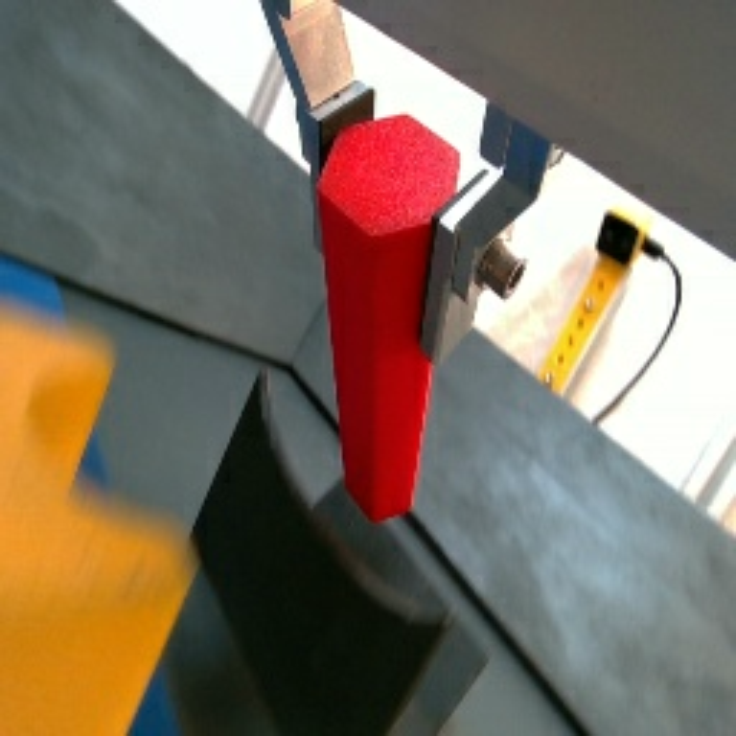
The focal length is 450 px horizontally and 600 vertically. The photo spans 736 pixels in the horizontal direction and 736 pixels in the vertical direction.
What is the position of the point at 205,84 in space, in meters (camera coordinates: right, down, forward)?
(-0.161, -0.225, 0.468)

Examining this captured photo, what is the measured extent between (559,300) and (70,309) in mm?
537

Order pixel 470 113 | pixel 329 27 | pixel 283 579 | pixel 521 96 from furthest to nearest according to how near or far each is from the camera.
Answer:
pixel 470 113 → pixel 283 579 → pixel 329 27 → pixel 521 96

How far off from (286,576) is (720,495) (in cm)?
45.3

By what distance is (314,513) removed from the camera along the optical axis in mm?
186

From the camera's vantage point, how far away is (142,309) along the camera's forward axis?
384 mm

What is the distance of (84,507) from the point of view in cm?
5.5

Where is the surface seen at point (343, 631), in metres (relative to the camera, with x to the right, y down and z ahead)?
(-0.006, 0.072, 0.167)

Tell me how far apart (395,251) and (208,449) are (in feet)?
0.728

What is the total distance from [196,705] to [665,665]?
13.13 inches

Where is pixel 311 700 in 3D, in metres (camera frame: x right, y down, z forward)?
(-0.018, 0.094, 0.171)

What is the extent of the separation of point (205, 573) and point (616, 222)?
497mm

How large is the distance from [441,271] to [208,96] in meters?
0.444

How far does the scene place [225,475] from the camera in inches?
8.56

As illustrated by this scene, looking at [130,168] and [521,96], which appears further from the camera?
[130,168]

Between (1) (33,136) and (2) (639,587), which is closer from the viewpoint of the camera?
(1) (33,136)

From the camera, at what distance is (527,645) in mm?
336

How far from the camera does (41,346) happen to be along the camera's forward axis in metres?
0.072

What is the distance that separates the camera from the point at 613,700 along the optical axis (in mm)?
314

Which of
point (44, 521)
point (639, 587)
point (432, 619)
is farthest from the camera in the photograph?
point (639, 587)

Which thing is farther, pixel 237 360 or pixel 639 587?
pixel 237 360

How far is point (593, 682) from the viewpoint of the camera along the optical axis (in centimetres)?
32.1

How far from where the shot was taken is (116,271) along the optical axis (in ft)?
1.208
